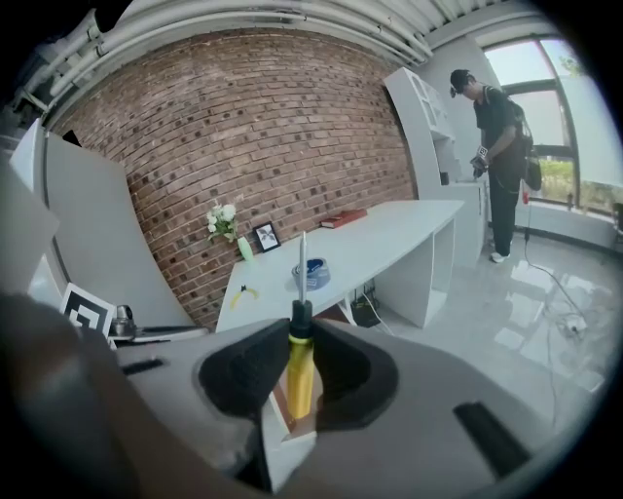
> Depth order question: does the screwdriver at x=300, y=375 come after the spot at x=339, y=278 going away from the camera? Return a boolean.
False
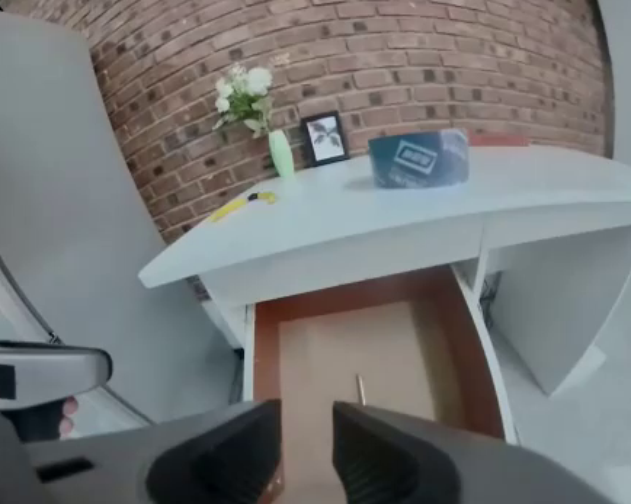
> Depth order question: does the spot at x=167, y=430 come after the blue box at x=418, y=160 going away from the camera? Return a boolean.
False
